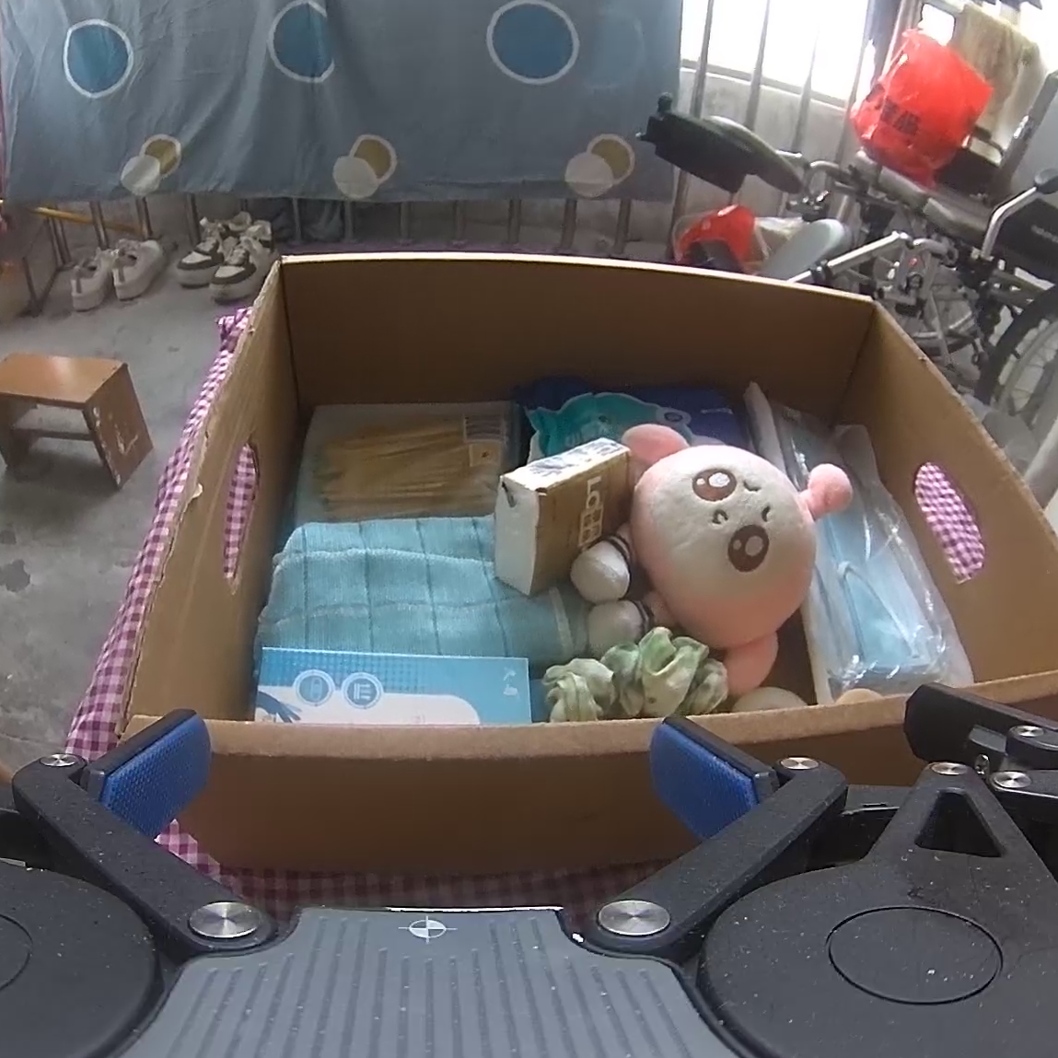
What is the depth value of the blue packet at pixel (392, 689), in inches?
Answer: 10.2 in
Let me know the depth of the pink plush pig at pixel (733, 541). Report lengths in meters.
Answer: 0.268 m
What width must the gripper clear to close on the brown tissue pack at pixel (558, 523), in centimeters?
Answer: 4.5 cm
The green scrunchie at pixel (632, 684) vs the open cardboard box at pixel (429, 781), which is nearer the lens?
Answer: The open cardboard box
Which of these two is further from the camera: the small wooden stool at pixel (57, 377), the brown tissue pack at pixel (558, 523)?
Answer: The small wooden stool
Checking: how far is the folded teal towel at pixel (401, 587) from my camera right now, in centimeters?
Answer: 29.5 cm
